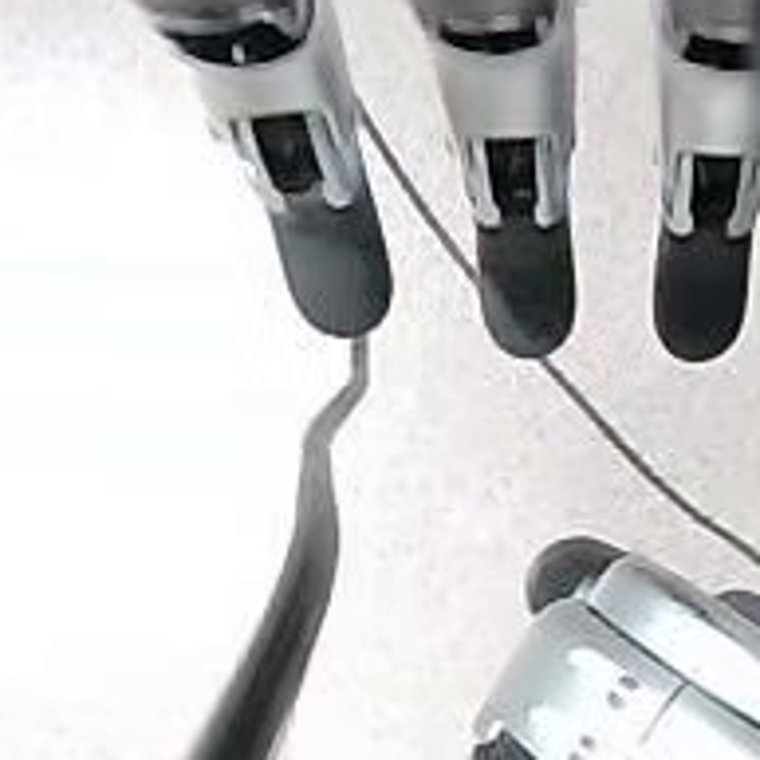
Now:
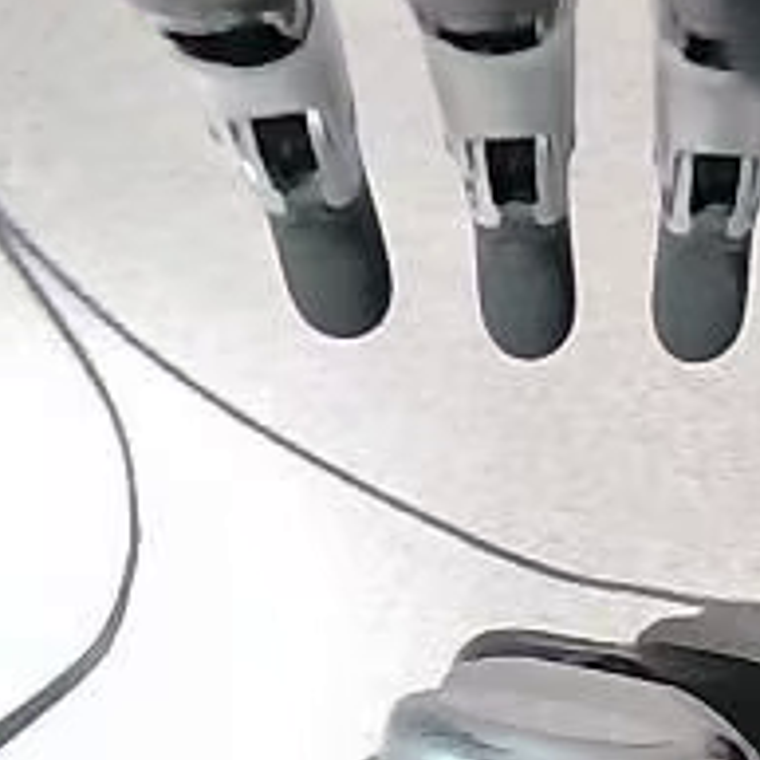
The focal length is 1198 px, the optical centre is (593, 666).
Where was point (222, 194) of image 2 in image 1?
hidden
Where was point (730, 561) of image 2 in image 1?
out of view
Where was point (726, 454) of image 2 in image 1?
out of view
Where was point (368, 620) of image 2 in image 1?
[476, 483]
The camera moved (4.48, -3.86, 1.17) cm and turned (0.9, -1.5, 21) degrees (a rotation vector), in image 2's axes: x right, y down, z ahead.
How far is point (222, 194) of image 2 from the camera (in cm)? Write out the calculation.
Match in image 1: hidden, so can't triangulate
Depth by eye: about 64.7 cm
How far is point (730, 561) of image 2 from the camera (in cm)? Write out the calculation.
Match in image 1: out of view, so can't triangulate
Depth by eye: about 66.1 cm
